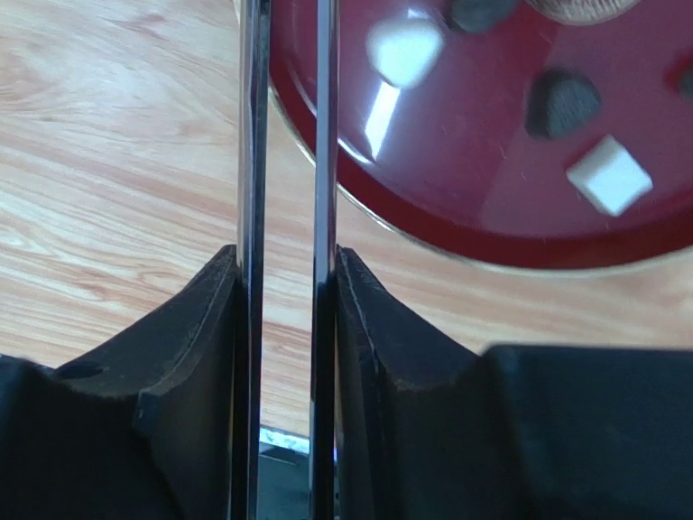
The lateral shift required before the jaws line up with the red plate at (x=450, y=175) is 82 mm right.
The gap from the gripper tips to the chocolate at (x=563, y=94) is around 172 mm.
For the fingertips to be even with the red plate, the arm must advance 108 mm.
